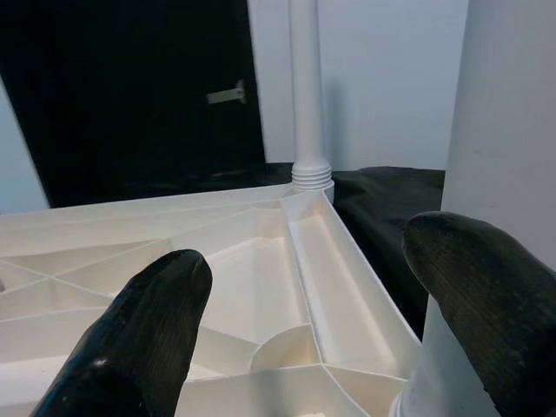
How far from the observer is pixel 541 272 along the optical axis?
6.5 centimetres

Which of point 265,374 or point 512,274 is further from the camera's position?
point 265,374

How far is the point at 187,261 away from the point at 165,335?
0.075 ft

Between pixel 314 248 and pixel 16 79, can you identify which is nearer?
pixel 314 248

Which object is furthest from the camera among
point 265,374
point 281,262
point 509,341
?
point 281,262

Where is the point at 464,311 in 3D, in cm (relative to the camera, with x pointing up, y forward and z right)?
(-2.3, 7.6, 4.0)

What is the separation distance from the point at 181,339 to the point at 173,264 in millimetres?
18

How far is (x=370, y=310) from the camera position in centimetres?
26.2

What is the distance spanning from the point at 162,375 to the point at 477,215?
93 millimetres

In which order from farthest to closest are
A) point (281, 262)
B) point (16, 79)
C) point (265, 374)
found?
point (16, 79) → point (281, 262) → point (265, 374)

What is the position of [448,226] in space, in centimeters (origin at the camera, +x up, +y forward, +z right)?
(-0.5, 8.5, 4.1)

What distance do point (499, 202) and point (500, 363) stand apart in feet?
0.154

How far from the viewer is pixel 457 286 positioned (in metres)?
0.078

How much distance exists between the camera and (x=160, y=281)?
0.253 feet

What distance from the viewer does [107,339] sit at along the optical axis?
0.205 ft

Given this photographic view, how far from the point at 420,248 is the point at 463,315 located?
0.022 meters

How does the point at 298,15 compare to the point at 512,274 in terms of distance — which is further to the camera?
the point at 298,15

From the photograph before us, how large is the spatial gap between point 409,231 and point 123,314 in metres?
0.077

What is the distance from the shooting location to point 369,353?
230mm

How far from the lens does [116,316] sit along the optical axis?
6.7 cm

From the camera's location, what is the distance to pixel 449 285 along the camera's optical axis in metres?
0.082

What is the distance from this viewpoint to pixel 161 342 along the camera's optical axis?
69mm

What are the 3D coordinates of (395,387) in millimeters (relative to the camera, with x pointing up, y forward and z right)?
(-87, 166, 55)
